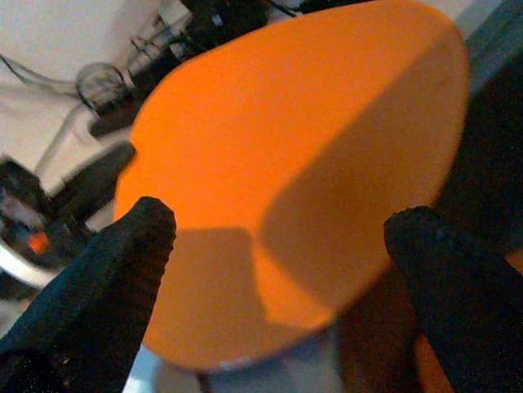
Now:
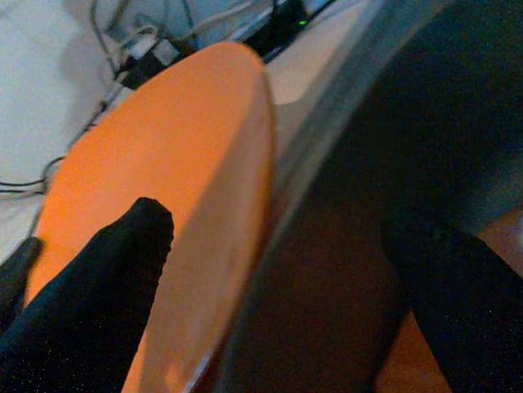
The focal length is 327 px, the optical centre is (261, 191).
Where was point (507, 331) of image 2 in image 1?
on the gripper
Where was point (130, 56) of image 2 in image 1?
out of view
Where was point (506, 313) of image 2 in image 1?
on the gripper
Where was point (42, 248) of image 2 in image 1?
[134, 155]
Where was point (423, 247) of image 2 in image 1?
on the gripper
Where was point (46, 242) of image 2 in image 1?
[138, 150]
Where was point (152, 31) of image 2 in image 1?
out of view
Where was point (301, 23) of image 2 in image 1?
out of view
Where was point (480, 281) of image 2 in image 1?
on the gripper
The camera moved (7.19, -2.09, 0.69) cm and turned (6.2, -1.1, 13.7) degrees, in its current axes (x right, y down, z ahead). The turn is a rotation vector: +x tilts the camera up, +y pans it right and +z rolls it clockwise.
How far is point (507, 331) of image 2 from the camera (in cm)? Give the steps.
Match in image 1: it moves with the camera, so can't triangulate
Depth by eye: about 5.8 cm
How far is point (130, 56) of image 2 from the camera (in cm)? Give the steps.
Match in image 1: out of view, so can't triangulate
Depth by eye: about 58.7 cm
